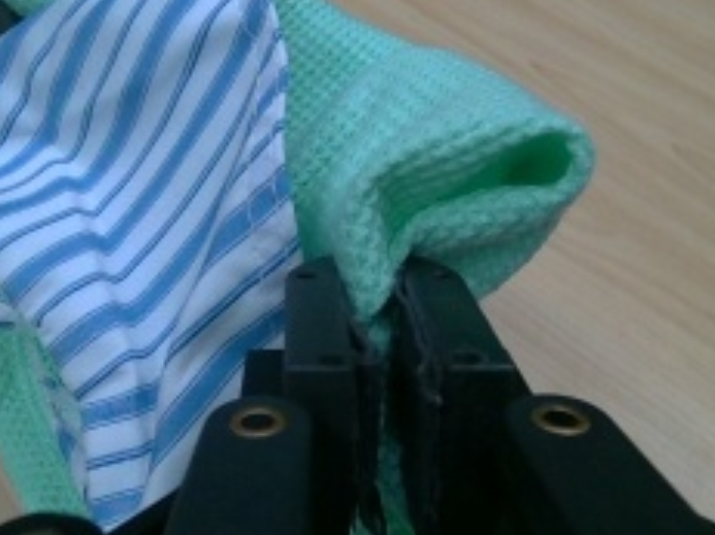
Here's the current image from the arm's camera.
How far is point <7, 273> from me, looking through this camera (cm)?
12.0
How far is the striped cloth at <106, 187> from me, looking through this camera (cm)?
13.7
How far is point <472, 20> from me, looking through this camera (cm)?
34.6
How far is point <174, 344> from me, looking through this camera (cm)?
12.5
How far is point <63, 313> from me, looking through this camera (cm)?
12.1
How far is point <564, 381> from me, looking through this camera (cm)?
23.7
